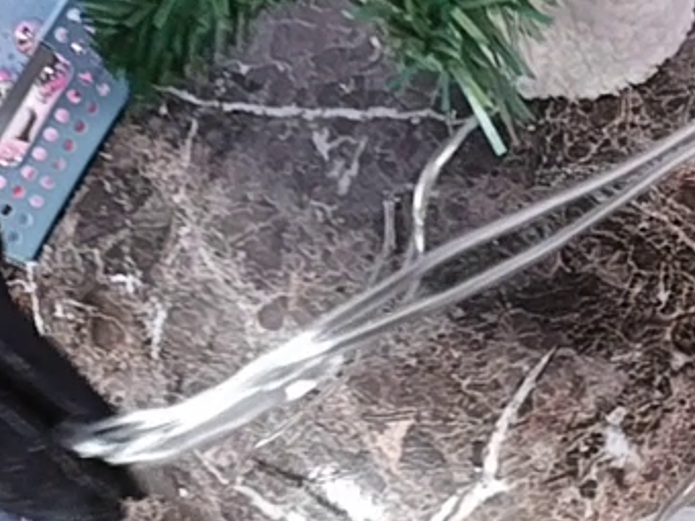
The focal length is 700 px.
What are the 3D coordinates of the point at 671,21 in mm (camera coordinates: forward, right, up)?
(208, 109, 78)

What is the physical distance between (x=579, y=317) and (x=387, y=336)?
7.3cm

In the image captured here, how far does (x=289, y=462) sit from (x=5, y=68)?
0.547 metres

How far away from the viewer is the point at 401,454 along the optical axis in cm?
23.5

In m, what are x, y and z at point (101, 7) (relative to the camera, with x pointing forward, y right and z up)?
(0.182, -0.070, 0.072)

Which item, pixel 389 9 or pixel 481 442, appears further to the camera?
pixel 481 442

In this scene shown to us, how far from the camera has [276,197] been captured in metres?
0.324

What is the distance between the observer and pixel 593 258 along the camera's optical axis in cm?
21.8

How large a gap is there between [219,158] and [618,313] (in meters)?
0.230

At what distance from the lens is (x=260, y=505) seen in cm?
26.1

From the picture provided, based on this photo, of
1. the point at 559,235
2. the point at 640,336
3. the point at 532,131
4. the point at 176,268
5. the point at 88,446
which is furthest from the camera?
the point at 176,268

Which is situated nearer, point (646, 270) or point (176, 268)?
point (646, 270)

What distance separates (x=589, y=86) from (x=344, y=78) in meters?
0.134

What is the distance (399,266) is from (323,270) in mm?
38

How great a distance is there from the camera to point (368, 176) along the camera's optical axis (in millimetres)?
293

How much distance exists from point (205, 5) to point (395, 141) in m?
0.127

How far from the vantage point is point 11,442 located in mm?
82

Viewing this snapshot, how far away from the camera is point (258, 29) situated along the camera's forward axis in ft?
1.282

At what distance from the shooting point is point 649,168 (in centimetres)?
21.6

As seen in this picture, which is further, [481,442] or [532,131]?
[532,131]

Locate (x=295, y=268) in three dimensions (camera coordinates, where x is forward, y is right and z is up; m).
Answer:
(0.298, -0.022, -0.003)

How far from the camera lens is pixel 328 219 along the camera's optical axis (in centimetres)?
29.8

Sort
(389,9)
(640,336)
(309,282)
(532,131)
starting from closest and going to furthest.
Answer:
(389,9)
(640,336)
(532,131)
(309,282)
